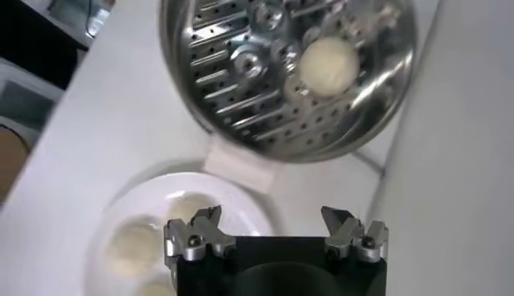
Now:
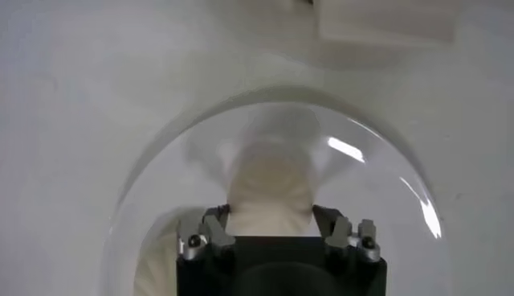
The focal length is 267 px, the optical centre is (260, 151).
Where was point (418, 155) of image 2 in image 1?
[284, 221]
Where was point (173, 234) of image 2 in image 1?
[133, 228]
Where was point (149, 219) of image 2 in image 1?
[123, 217]
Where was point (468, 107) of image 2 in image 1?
[321, 201]
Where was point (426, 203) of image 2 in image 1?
hidden
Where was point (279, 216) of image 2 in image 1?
hidden
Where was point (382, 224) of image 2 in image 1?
hidden
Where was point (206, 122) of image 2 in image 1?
[169, 174]
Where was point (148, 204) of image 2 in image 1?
[126, 209]
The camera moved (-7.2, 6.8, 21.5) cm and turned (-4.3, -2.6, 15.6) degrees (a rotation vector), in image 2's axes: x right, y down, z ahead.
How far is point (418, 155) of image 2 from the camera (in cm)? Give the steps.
Same point in image 1: (284, 221)
Lens distortion: small
With the camera's turn undone = (284, 221) rotated by (4.3, 2.6, -15.6) degrees = (311, 190)
Shift in x = 311 − 418 = -107 px
Pixels from centre = 311 − 260 = 51 px
Depth = (focal length × move right − pixels from centre × move ahead) ÷ shift = (267 × (-7.2) − 51 × 21.5) ÷ (-107) = (-1922.4 − 1096.5) ÷ (-107) = -3018.9 ÷ (-107) = 28.2 cm
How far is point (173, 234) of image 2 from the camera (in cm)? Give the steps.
Same point in image 1: (133, 228)
Lens distortion: small
With the camera's turn undone = (133, 228) rotated by (4.3, 2.6, -15.6) degrees = (172, 234)
Shift in x = 172 − 173 = -1 px, too small to triangulate
Estimated depth ≈ 22.6 cm
